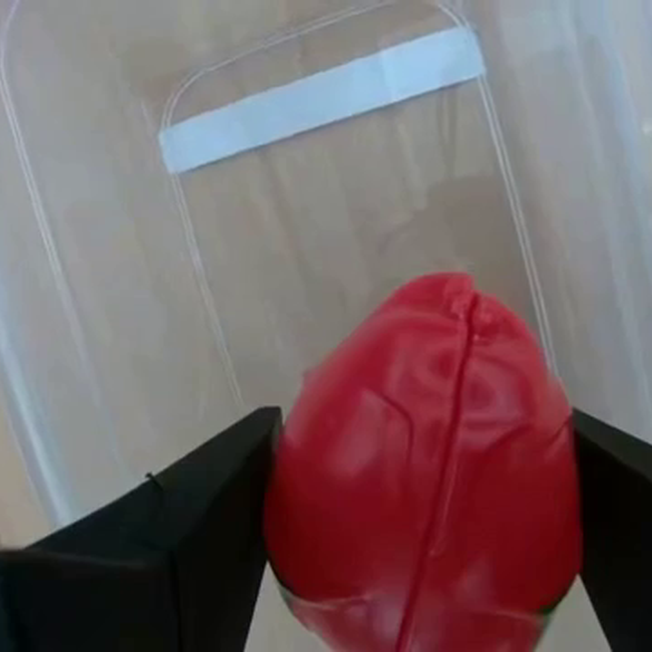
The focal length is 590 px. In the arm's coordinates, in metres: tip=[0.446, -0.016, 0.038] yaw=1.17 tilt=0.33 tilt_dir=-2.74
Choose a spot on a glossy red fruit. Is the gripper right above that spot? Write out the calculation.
Glossy red fruit: pixel (421, 518)
Where the gripper would land: (410, 428)
Offset right in the picture ~ 0.006 m
Offset up in the picture ~ -0.002 m
Picture right, in the arm's axes = (cos(yaw), sin(yaw)) = (cos(1.17), sin(1.17)) = (0.390, 0.921)
Picture up, in the arm's axes = (-sin(yaw), cos(yaw)) = (-0.921, 0.390)
Move = offset right * picture right + offset up * picture up = 0.006 * (0.390, 0.921) + (-0.002) * (-0.921, 0.390) = (0.004, 0.005) m
Target = tip + move = (0.446, -0.016) + (0.004, 0.005) = (0.450, -0.011) m
Length of the move = sqrt(0.004**2 + 0.005**2) = 0.006 m
Lined up (within 0.02 m)? 0.006 < 0.02, so yes
